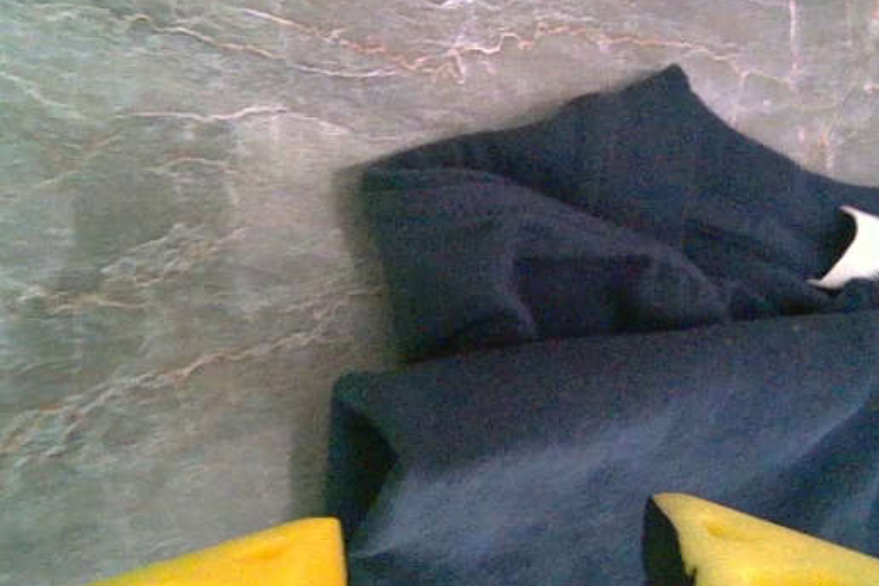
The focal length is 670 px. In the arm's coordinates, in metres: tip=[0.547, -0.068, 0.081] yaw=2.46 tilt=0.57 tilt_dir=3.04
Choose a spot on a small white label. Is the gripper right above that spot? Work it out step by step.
Small white label: pixel (857, 249)
Going straight down, the gripper lands at: (436, 478)
Error right in the image ≈ 0.144 m
Error up in the image ≈ 0.027 m
Image right, in the arm's axes = (cos(yaw), sin(yaw)) = (cos(2.46), sin(2.46)) = (-0.777, 0.630)
Image up, in the arm's axes = (-sin(yaw), cos(yaw)) = (-0.630, -0.777)
Move = error right × image right + error up × image up = 0.144 × (-0.777, 0.630) + 0.027 × (-0.630, -0.777) = (-0.129, 0.070) m
Goal = tip + move = (0.547, -0.068) + (-0.129, 0.070) = (0.418, 0.002) m
Distance to move = √((-0.129)² + 0.070²) = 0.147 m
Lined up (within 0.02 m)? 0.147 ≥ 0.02, so no
